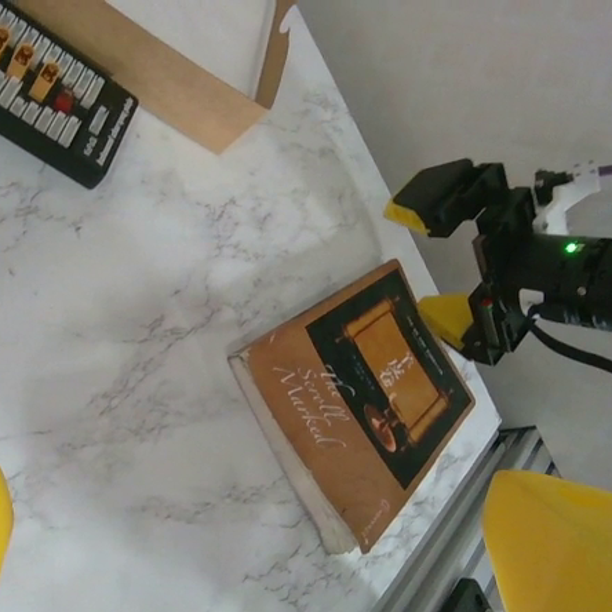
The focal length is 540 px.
- One statement says the box at (196, 90) is right of the image centre; another says it is left. Which should be accepted, the first or the second?
= the second
- If a grasp were aimed at the exact centre of this view, on which side of the gripper would the box at (196, 90) be, left or right?
= left
